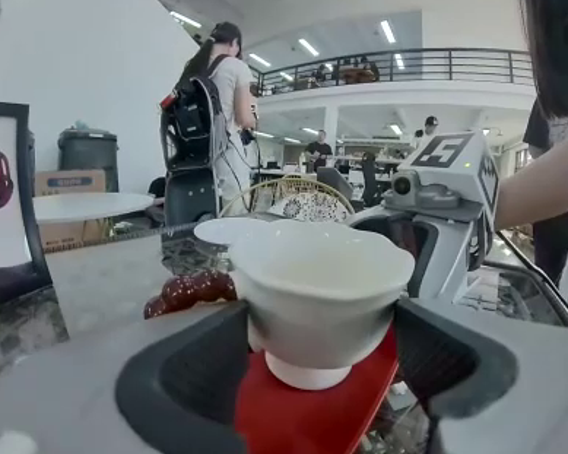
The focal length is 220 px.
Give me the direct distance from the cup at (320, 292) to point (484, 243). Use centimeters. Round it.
17
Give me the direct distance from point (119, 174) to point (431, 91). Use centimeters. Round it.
516
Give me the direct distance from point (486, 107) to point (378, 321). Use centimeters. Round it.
490
